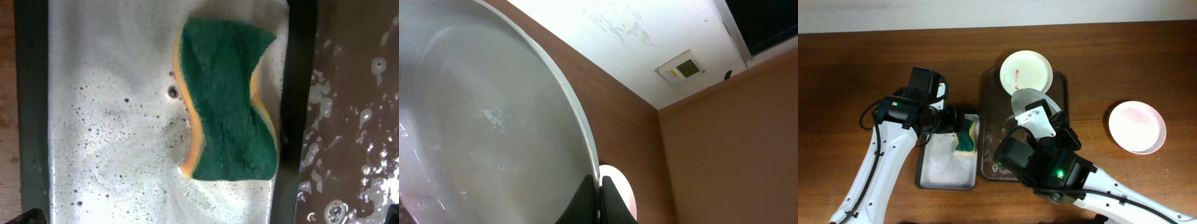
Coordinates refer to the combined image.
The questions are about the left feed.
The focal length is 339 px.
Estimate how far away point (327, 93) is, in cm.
27.6
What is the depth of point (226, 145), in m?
0.24
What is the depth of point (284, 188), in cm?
27.1
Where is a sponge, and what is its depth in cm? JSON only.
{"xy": [227, 101], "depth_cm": 23.7}
